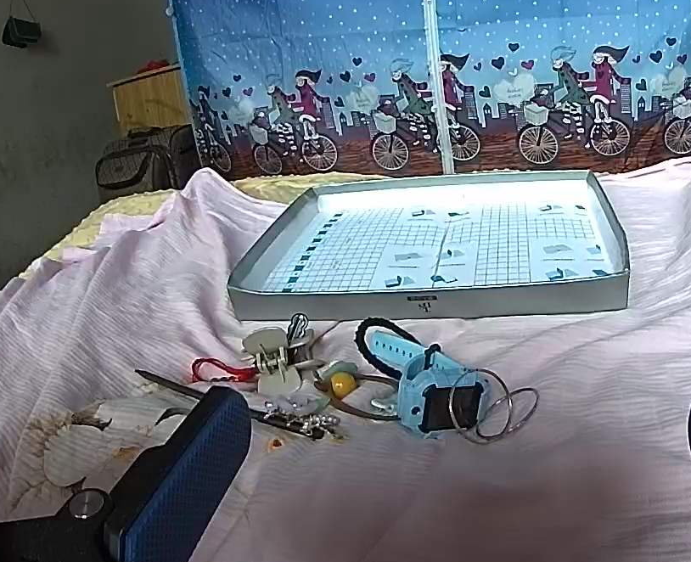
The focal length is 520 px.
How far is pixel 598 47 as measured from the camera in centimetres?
96.2

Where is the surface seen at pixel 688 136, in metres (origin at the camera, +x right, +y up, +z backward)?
(0.792, 0.340, -0.999)

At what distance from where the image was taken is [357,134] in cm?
128.0

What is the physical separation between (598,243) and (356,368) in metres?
0.27

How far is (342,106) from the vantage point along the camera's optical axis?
1259 mm

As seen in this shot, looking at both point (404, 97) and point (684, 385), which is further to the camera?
point (404, 97)

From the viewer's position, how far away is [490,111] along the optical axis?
112.4 centimetres

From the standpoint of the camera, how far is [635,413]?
0.26 meters

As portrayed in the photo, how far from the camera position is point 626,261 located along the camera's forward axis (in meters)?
0.36

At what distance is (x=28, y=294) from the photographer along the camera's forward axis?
512 millimetres

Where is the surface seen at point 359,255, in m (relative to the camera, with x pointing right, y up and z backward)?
(0.014, 0.025, -0.530)

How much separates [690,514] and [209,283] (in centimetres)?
46.1

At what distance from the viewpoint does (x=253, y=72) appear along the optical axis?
1307mm

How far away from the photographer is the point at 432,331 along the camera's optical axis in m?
0.40

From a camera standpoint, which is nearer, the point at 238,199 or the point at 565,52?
the point at 238,199

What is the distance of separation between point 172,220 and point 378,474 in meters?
0.48

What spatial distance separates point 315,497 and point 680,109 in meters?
1.17

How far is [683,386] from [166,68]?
1752mm

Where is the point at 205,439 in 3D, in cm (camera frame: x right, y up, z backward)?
(-2.8, -3.0, -9.4)

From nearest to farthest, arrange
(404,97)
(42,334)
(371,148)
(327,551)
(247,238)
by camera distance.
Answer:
(327,551)
(42,334)
(247,238)
(404,97)
(371,148)

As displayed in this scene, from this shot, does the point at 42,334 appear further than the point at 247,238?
No

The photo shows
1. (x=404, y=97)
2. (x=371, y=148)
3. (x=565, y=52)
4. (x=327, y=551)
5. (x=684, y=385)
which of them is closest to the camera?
(x=327, y=551)

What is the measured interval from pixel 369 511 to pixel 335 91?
116.4 centimetres
